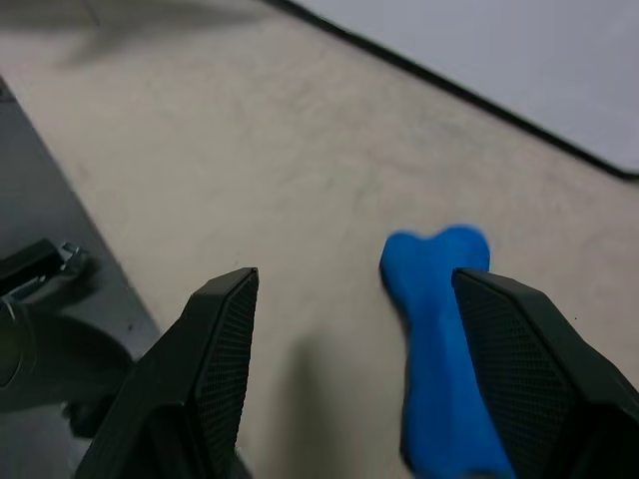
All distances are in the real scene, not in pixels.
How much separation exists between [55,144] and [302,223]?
129mm

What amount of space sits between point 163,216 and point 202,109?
71 mm

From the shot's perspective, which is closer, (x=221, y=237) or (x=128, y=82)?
(x=221, y=237)

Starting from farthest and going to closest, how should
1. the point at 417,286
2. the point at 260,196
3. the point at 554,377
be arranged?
the point at 260,196 > the point at 417,286 > the point at 554,377

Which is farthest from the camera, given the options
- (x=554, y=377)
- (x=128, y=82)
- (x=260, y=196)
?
(x=128, y=82)

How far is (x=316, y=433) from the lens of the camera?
0.376ft

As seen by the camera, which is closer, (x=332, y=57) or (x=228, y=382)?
(x=228, y=382)

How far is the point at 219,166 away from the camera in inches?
7.14

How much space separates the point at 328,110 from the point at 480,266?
115mm

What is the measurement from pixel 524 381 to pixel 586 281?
0.347 feet

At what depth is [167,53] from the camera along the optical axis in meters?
0.233

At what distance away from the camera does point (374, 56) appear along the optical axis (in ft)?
0.779

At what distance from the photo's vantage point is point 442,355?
119 mm

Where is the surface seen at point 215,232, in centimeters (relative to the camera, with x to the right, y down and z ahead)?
(-4.0, -0.3, 16.0)

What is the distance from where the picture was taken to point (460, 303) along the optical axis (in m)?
0.101

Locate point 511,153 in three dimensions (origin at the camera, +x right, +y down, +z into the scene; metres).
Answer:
(0.098, -0.043, 0.195)

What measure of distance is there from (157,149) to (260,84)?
69 millimetres

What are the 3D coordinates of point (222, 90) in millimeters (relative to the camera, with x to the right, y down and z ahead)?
(-50, -81, 213)

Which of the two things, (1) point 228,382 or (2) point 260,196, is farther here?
(2) point 260,196

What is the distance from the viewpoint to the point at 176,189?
173 millimetres

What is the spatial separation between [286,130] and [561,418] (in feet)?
0.550

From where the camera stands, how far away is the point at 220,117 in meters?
0.201

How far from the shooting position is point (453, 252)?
142 mm
